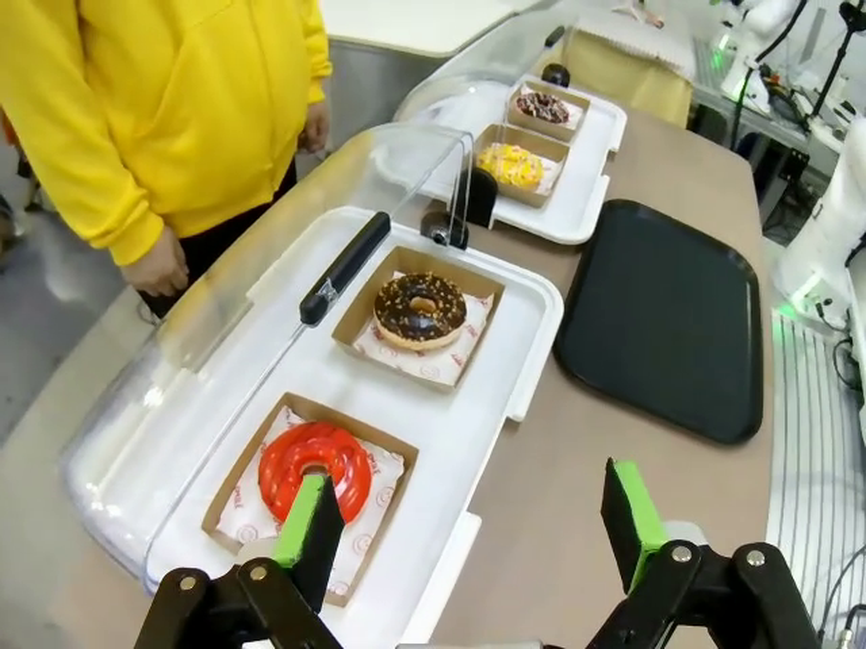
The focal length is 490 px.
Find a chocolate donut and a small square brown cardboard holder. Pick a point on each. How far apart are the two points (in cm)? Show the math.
Chocolate donut: at (420, 310), depth ≈ 49.2 cm
Small square brown cardboard holder: at (403, 260), depth ≈ 54.2 cm
Difference across the image ≈ 6.1 cm
Depth difference = 54.2 − 49.2 = 5.0 cm
Total distance = √(difference across the image² + depth difference²) = √(6.1² + 5.0²) = 7.9 cm
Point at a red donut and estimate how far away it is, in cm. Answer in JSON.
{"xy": [322, 445], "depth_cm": 38.4}
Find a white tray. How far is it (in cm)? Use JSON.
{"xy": [566, 219], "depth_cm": 63.2}
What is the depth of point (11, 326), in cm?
143.3
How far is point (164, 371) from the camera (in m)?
0.289
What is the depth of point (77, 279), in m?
1.589
